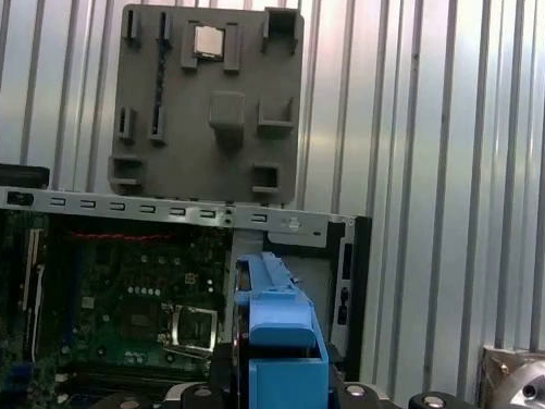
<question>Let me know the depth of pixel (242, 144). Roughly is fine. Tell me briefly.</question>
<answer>Close to 48 cm.</answer>
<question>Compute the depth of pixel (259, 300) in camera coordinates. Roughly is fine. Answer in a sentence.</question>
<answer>Pixel (259, 300) sits about 14 cm away.</answer>
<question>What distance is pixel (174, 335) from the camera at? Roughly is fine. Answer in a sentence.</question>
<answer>Its depth is about 46 cm.</answer>
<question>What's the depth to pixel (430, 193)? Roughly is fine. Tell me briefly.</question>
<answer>Somewhere near 51 cm.</answer>
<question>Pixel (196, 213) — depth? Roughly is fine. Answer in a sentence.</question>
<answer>It's roughly 31 cm from the lens.</answer>
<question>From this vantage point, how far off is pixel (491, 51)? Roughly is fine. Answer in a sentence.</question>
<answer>That's 52 cm.</answer>
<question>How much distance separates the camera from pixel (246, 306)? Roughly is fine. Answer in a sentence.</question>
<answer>It's 14 cm away.</answer>
